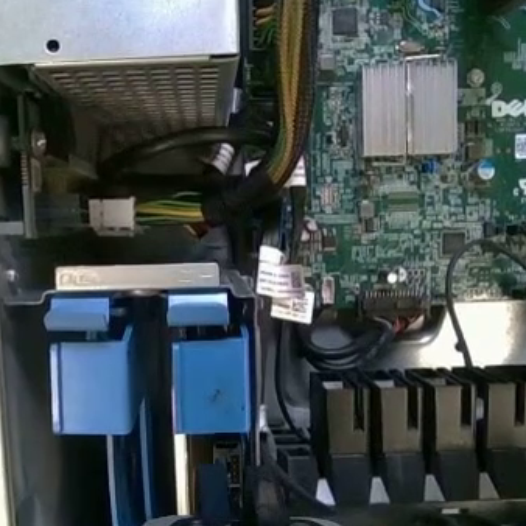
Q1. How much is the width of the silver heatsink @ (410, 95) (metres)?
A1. 0.04 m

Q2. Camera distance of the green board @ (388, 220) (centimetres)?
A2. 30 cm

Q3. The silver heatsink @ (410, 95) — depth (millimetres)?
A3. 285 mm

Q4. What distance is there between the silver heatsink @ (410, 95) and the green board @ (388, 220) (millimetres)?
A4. 59 mm

